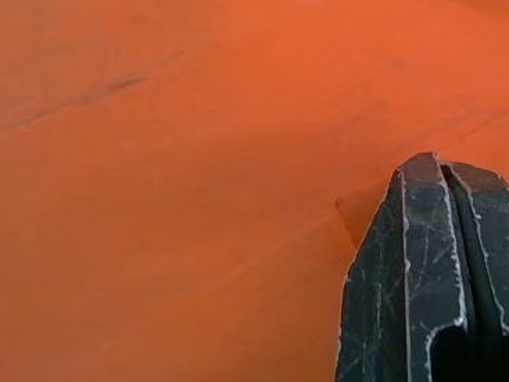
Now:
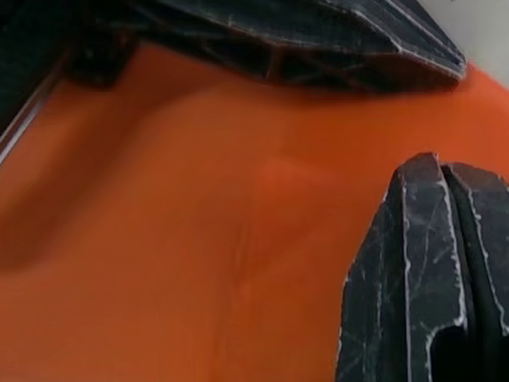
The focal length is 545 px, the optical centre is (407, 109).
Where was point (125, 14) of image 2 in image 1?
moved
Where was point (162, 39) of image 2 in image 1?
moved
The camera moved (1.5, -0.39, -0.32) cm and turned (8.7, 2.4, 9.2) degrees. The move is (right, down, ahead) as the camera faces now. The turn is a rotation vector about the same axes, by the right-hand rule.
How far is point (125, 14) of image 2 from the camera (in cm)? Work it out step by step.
Match in image 1: it moved, so can't triangulate
Estimated depth ≈ 10.3 cm
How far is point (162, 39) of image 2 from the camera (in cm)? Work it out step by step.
Match in image 1: it moved, so can't triangulate
Estimated depth ≈ 10.8 cm
